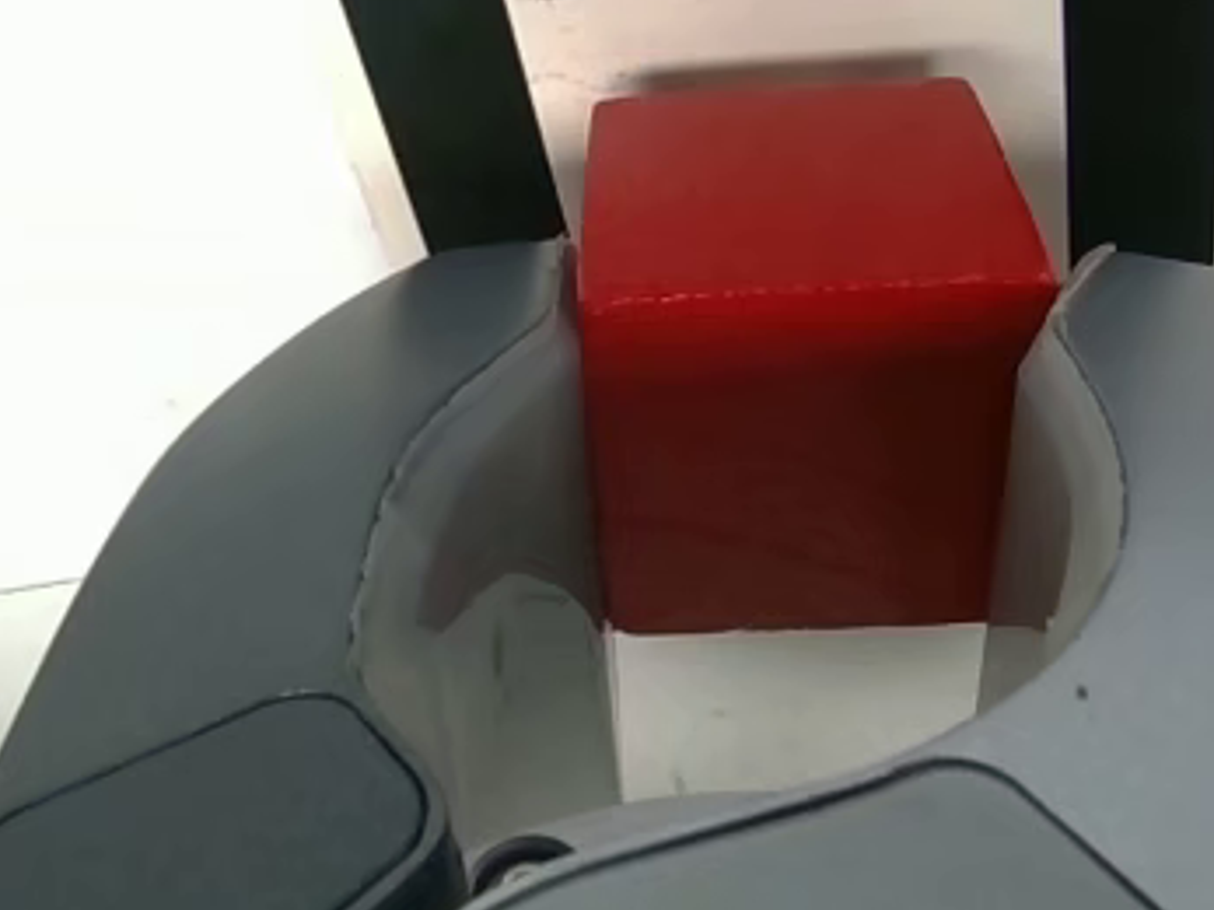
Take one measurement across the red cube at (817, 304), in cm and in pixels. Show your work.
Real size ≈ 5.6 cm
Edge pixels: (810, 78), (827, 628)
Apparent size = √((827 - 810)² + (628 - 78)²) = 550 px
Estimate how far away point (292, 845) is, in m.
0.068
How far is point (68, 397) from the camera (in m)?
0.189
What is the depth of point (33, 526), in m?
0.204
